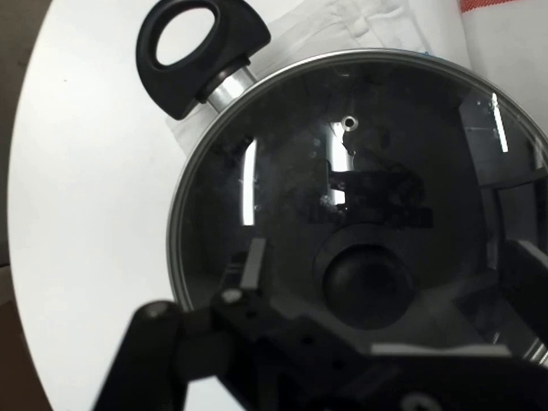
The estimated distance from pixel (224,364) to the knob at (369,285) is 10.8 cm.
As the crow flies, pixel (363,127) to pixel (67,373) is 40.0 cm.
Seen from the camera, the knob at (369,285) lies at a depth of 20.5 cm.
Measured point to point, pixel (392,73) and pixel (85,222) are 31.4 cm apart.
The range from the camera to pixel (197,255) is 27.5 cm.
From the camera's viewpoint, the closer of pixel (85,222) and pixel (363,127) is pixel (363,127).
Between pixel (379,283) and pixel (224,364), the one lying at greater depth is pixel (379,283).
